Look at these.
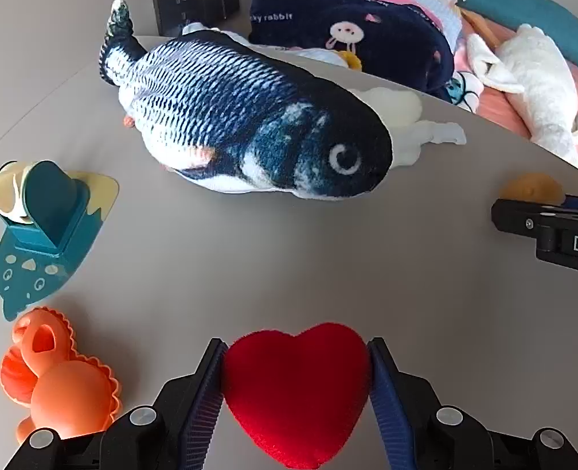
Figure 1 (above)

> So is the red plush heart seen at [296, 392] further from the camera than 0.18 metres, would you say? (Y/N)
N
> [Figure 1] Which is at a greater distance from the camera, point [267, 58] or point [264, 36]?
point [264, 36]
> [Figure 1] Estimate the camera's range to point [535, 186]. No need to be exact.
around 0.17 metres
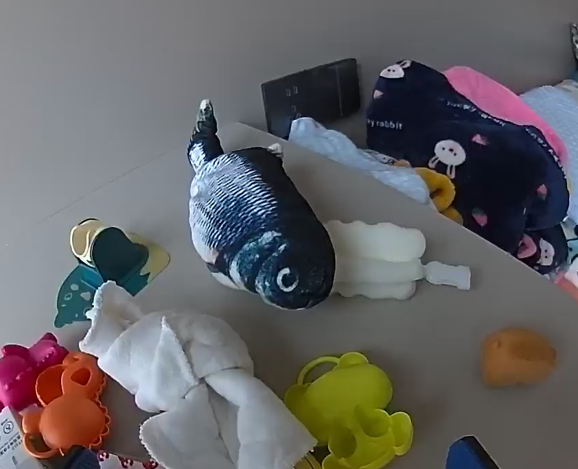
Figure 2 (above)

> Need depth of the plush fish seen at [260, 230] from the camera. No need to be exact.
around 0.24 metres
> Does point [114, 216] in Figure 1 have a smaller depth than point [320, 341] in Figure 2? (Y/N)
Y
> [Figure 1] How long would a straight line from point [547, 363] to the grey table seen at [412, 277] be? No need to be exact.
around 0.09 metres
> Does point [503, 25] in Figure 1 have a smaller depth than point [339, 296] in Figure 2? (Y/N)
N
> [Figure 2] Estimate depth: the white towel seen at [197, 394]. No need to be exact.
around 0.18 metres
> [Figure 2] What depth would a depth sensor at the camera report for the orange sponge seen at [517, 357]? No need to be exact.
around 0.19 metres
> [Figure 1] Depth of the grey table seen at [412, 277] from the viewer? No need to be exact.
around 0.17 metres
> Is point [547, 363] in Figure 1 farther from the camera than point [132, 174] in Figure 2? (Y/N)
N
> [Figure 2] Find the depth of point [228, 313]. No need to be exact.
around 0.28 metres
